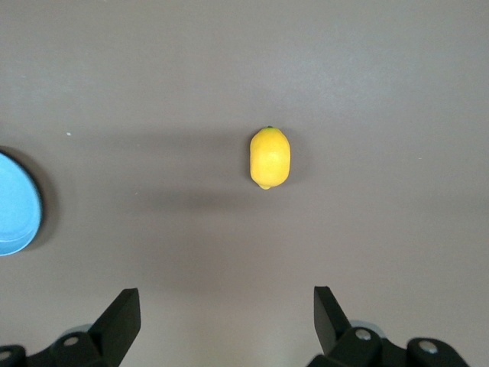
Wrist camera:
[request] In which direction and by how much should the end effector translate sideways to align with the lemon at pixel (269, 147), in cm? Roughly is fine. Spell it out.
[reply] Four centimetres to the right.
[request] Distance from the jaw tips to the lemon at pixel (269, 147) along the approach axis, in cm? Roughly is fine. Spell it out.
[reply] Twenty-five centimetres.
